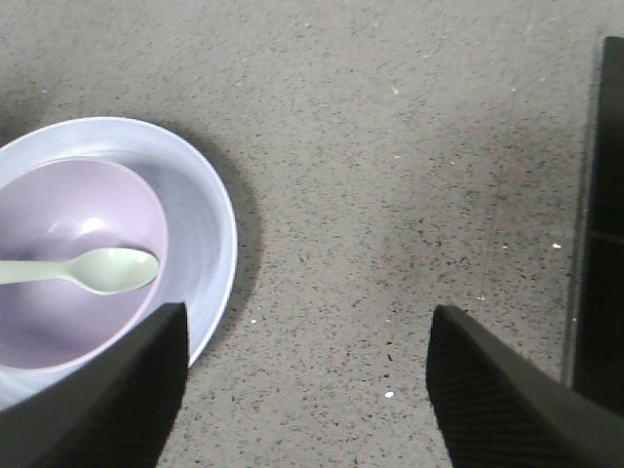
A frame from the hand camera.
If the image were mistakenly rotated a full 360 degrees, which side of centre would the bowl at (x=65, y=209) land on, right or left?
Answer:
left
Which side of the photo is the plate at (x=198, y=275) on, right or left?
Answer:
left
